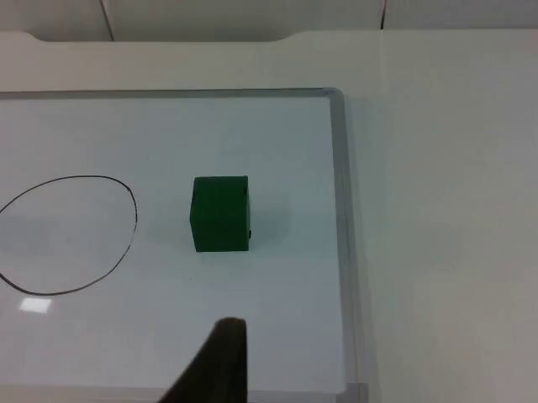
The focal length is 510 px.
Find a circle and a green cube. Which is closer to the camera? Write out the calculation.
Circle: pixel (63, 236), depth ≈ 49.6 cm
Green cube: pixel (220, 212), depth ≈ 44.0 cm
Comparison: 44.0 < 49.6
Answer: green cube
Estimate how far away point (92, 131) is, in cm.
60.0
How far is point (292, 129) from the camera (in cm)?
58.4
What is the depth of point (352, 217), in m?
0.497
